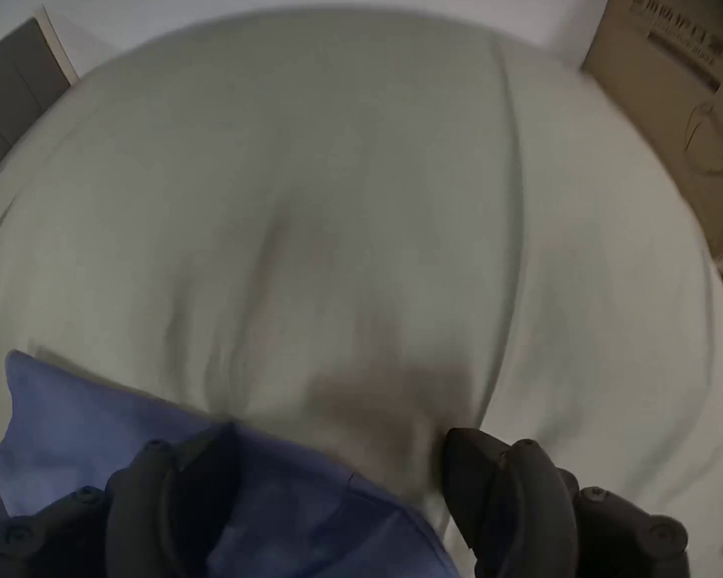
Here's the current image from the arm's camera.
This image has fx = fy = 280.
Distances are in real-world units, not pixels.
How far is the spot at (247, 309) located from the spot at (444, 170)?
approx. 10.5 centimetres
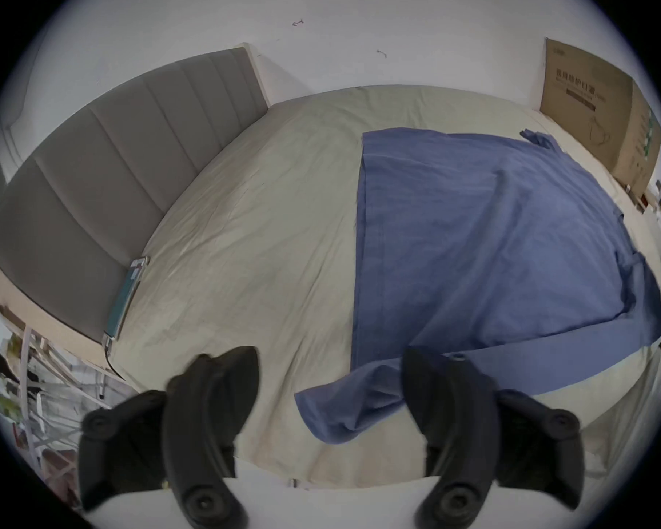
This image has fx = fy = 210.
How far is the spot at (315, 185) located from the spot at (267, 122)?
approx. 52.7 centimetres
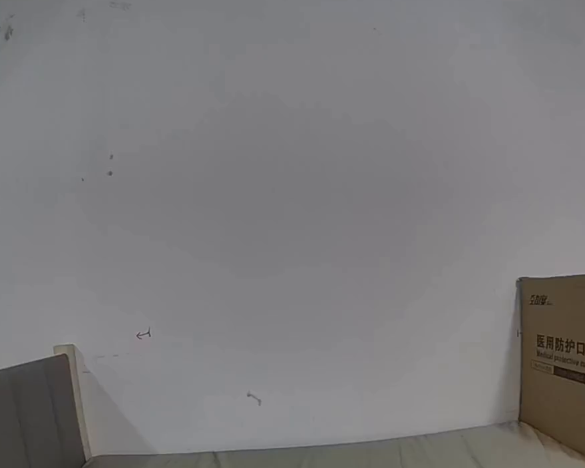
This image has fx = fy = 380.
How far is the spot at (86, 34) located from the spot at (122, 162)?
approx. 65.4 centimetres
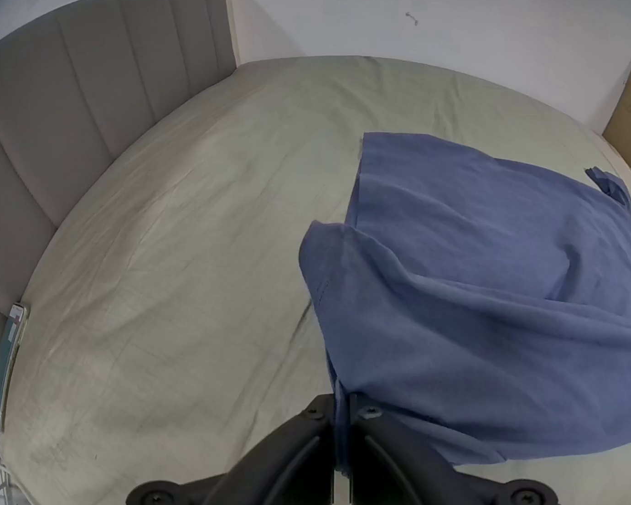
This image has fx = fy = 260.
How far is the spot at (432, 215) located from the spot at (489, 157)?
approx. 17.1 centimetres
